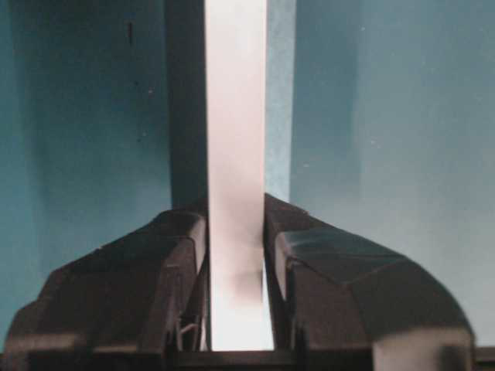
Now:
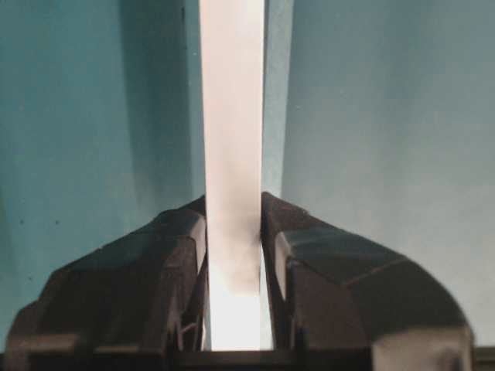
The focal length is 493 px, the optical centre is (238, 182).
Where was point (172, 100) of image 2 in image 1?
[118, 177]
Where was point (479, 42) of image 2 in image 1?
out of view
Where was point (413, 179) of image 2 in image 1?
[482, 286]
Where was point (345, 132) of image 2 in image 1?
[378, 219]
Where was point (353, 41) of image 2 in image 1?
[383, 84]
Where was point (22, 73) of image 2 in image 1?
out of view
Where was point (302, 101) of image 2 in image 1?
[312, 174]
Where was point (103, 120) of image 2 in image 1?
[15, 209]
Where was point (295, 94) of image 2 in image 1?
[301, 164]
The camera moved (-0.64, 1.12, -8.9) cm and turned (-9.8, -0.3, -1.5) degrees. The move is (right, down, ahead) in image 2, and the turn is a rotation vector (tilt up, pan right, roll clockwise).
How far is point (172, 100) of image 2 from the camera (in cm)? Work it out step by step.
Match in image 1: (118, 177)
Lens distortion: small
Corrected for the turn = (118, 177) rotated by (9.8, 0.3, 1.5) degrees = (120, 89)
Shift in x = 120 - 172 = -52 px
Pixels from centre = 120 - 238 = -118 px
Depth = (focal length * move right - pixels from centre * move ahead) / shift = (493 * (-0.64) - (-118) * (-8.9)) / (-52) = (-315.52 - 1050.2) / (-52) = -1365.72 / (-52) = 26.3 cm
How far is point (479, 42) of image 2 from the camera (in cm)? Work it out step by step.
Match in image 1: out of view, so can't triangulate
Estimated depth: about 24.5 cm
